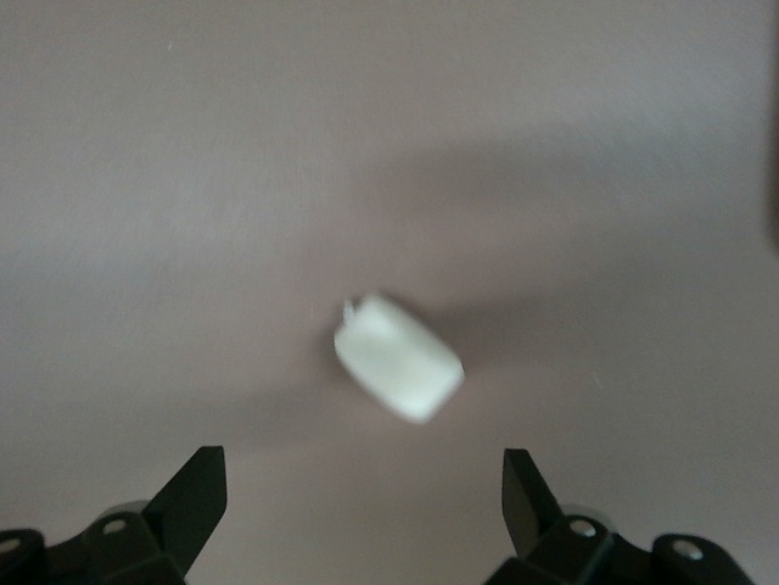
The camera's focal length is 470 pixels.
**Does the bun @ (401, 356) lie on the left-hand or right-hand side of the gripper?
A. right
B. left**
A

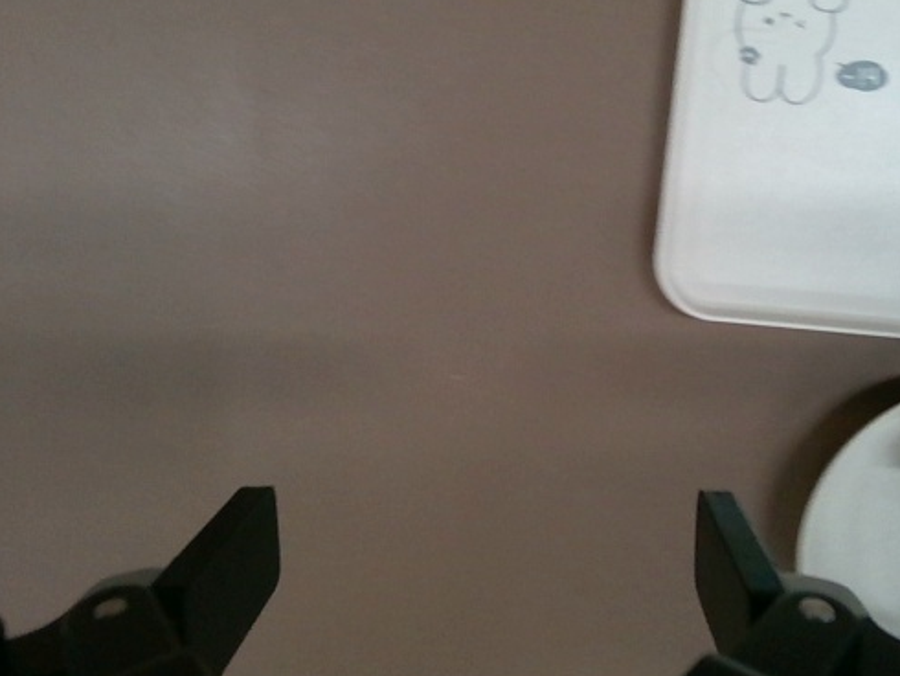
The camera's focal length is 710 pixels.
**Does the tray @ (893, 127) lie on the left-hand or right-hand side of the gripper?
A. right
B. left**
A

